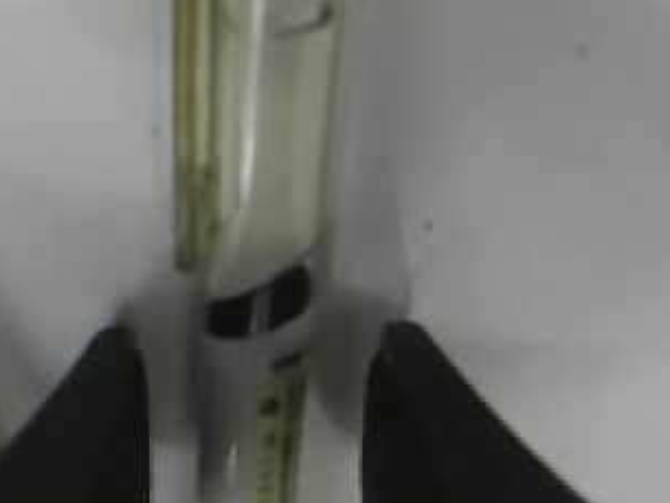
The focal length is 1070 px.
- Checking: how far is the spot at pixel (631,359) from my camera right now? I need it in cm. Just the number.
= 12.6
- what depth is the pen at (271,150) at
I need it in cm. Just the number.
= 10.0
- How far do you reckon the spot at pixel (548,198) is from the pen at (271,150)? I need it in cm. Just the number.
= 3.2
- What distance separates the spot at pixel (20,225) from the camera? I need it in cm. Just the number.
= 11.1
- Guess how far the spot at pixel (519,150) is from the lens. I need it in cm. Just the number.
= 11.1
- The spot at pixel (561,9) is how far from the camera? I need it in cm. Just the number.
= 10.4
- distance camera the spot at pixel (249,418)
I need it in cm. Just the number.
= 11.4
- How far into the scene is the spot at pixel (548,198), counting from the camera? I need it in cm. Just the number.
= 11.4
